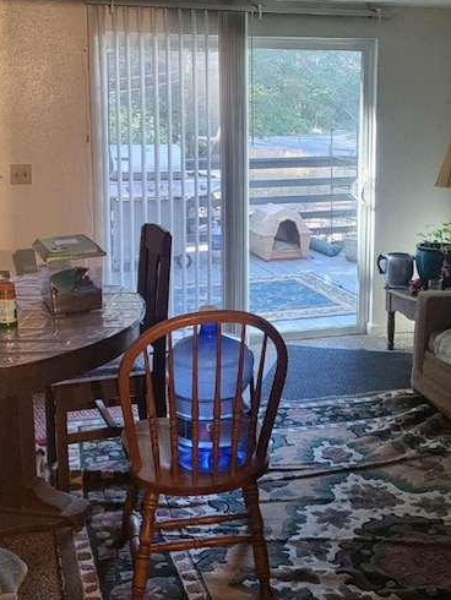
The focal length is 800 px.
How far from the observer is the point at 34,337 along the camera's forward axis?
2.59 m

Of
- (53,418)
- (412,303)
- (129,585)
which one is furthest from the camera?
(412,303)

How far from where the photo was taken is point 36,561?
2.81 meters

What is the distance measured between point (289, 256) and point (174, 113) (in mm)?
1329

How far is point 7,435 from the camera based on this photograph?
9.83 ft

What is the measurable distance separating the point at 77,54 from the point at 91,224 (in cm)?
97

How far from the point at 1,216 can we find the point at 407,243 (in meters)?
2.64

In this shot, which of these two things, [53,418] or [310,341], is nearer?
[53,418]

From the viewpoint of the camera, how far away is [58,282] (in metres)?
2.85

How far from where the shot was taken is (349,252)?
18.0 ft

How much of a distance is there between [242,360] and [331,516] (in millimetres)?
996

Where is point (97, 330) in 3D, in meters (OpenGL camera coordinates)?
(-0.42, -0.09, -2.68)

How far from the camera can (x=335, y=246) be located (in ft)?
17.9

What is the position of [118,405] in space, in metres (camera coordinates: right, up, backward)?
(-0.47, -0.46, -3.61)

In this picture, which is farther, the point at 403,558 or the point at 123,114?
the point at 123,114

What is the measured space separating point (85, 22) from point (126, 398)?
2861 mm

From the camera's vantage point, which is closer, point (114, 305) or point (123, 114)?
point (114, 305)

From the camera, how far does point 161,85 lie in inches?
181

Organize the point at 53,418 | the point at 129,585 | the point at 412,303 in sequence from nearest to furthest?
the point at 129,585
the point at 53,418
the point at 412,303

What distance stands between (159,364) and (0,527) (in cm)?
81

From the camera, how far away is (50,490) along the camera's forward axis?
10.3 feet

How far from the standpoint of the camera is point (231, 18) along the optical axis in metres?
4.64

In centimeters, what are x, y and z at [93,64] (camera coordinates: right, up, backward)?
(-74, 133, -446)
